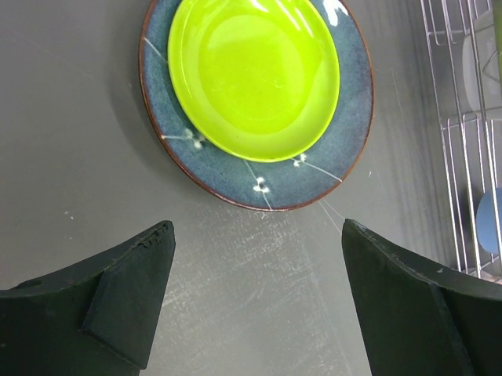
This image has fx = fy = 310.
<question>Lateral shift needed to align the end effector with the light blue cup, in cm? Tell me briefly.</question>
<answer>Should be 28.4 centimeters to the right.</answer>
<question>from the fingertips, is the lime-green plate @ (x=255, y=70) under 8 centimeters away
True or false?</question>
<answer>false</answer>
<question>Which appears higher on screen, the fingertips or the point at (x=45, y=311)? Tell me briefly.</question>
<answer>The fingertips are higher in the 2D image.</answer>
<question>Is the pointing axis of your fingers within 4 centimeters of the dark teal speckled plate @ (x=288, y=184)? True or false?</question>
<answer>false</answer>
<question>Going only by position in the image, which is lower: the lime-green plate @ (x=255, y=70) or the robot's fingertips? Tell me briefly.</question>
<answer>The robot's fingertips are lower in the image.</answer>
